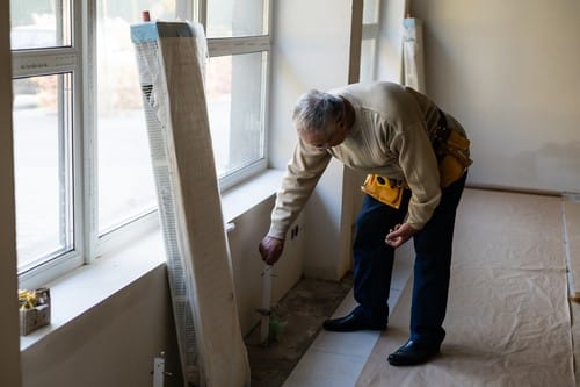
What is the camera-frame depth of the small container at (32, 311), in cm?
195.9
